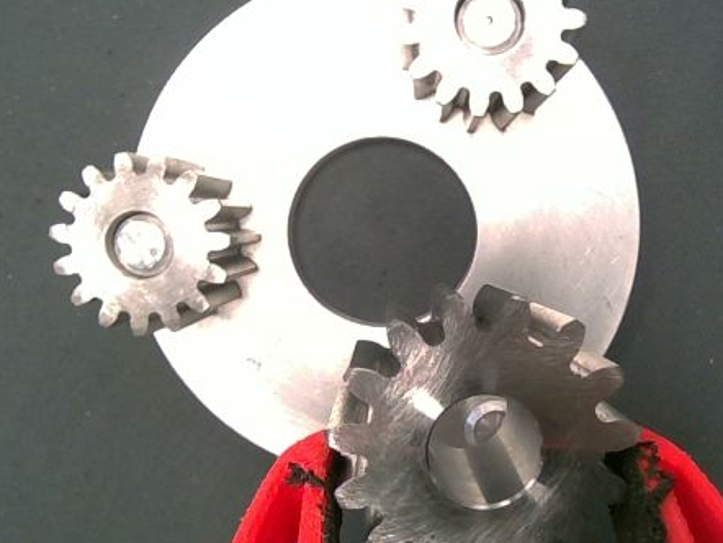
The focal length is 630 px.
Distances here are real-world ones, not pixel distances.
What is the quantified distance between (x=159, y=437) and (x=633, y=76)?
167 millimetres

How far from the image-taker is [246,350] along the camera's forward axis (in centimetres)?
17.2

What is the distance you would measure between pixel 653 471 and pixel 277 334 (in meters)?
0.112

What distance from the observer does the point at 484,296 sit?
0.088 m

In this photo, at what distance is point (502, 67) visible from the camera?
0.136 meters

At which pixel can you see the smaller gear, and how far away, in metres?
(478, 457), 0.081 metres

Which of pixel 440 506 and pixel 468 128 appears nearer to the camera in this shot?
pixel 440 506

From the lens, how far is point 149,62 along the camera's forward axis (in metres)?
0.175

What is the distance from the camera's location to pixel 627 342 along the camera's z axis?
171 millimetres

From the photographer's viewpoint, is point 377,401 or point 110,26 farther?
point 110,26

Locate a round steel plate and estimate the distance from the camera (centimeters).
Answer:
(543, 206), 16.3 centimeters

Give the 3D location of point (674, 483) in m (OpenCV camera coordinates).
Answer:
(0.040, 0.027, 0.076)

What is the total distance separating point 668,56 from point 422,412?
134 millimetres

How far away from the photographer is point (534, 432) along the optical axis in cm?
8.0

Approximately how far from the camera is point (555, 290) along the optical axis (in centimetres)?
16.6

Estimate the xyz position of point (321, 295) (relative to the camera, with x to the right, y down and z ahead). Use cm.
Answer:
(-1.1, 0.7, 17.5)

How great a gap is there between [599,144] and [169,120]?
11.3cm

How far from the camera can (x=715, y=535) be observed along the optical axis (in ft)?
0.228

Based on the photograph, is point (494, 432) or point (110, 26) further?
point (110, 26)
